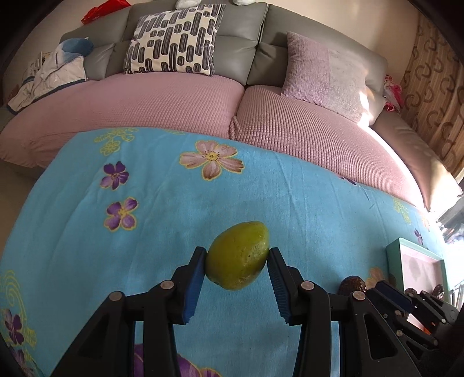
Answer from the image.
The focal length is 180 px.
If this image were projected onto a thin translucent screen, which side of the green fruit seen at <237, 254> would the dark wrinkled fruit seen at <353, 283> seem to be on, left or right, to someone standing beside the projector?
A) right
B) left
Answer:
A
If the wrist camera were aimed at the green fruit seen at <237, 254>, which way should it pan to aim at the dark wrinkled fruit seen at <353, 283>, left or right?
A) left
B) right
Answer:
B
If you were moving the blue flowered cloth seen at <121, 210> instead, would you move it left or right, as the camera sees it, to put it dead centre?
A) right
B) left
Answer:
A
Rotate the picture 90 degrees clockwise: which edge, top or bottom, is the blue flowered cloth seen at <121, 210> now closer to?
A) top
B) bottom
Answer:
A
